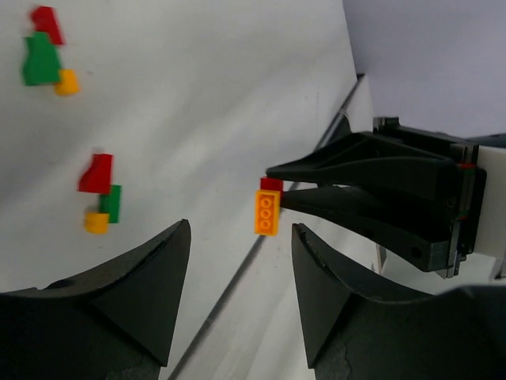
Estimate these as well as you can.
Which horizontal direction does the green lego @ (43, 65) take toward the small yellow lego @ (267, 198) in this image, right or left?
Right
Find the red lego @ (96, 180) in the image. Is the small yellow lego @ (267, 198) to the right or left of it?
Right
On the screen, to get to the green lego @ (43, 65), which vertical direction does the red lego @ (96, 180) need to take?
Up
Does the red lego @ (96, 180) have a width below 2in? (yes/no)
Yes
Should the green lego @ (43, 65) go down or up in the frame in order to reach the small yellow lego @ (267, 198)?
Down
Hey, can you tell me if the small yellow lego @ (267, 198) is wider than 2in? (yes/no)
No
